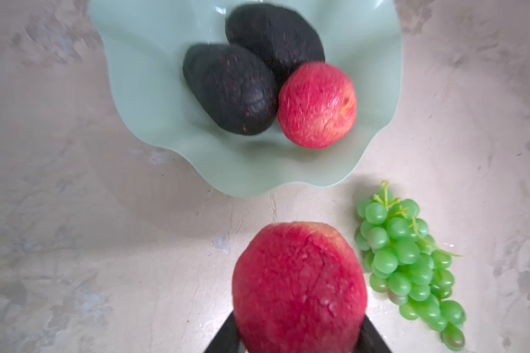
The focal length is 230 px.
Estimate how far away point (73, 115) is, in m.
0.19
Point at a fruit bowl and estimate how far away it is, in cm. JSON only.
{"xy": [149, 31], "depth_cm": 16.7}
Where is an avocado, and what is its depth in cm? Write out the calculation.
Location: (229, 79)
Opposite edges: (203, 108), (261, 60)
Span in pixels = √((261 − 203)² + (108 − 60)²) = 75 px
Real span ≈ 5.5 cm
Distance from the camera = focal length × real span / span in pixels = 230 × 5.5 / 75 = 16.9 cm
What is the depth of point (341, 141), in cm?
19.0
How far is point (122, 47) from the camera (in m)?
0.14
